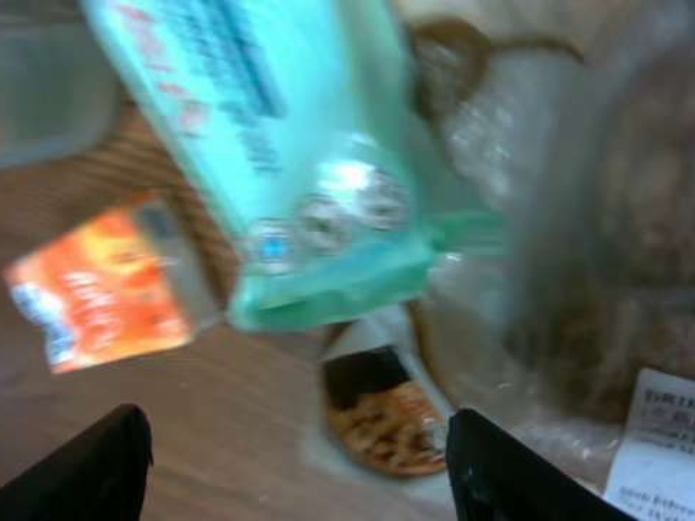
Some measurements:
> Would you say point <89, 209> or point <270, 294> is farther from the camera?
point <89, 209>
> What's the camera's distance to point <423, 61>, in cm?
about 10.7 centimetres
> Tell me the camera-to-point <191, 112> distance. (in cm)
about 10.8 centimetres
